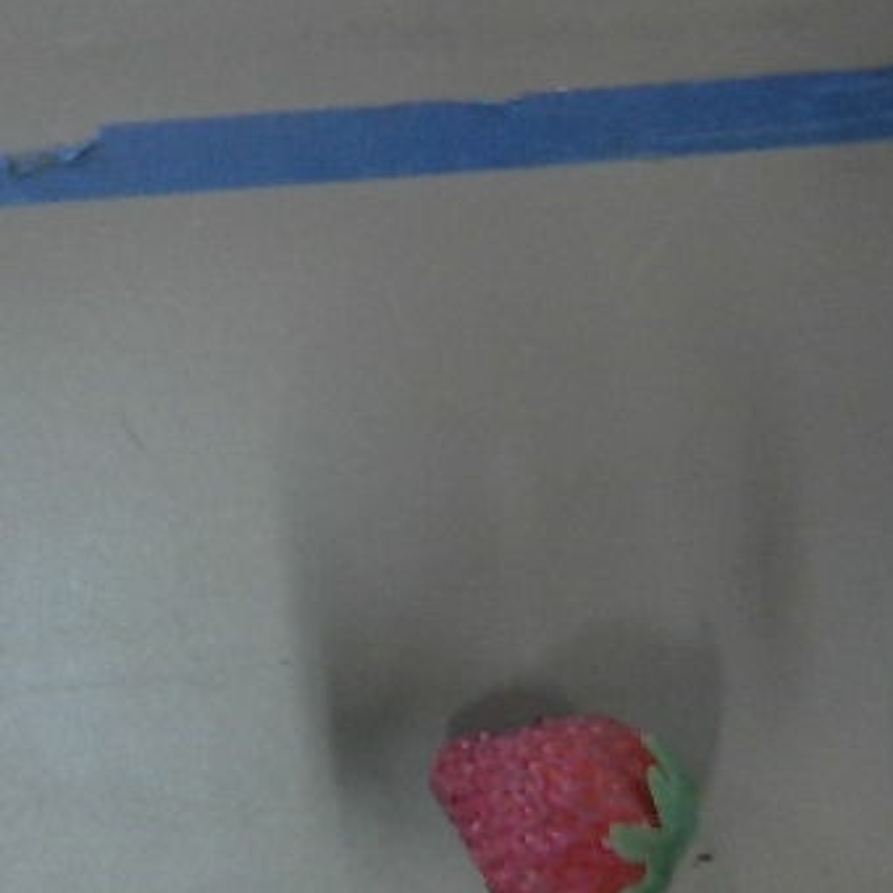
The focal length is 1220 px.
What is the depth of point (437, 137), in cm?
17.1
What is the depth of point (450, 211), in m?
0.173
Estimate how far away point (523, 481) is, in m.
0.179
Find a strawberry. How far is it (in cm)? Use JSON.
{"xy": [573, 807], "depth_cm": 16.2}
